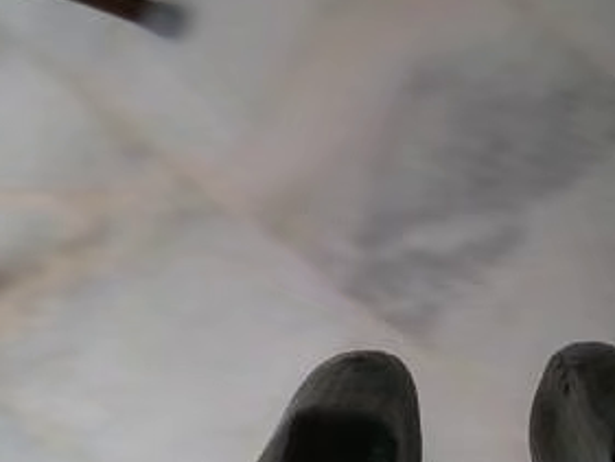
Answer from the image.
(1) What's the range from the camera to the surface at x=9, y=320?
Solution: I'd say 78.2 centimetres.
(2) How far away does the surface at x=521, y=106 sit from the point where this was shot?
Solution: It's about 68.5 centimetres away.
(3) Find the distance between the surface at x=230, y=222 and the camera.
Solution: 73.8 centimetres.
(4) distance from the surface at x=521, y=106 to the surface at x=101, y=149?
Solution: The distance is about 35.5 centimetres.
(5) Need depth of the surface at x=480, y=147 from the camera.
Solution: Close to 68.1 centimetres.
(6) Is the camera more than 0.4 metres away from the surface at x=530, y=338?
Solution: Yes
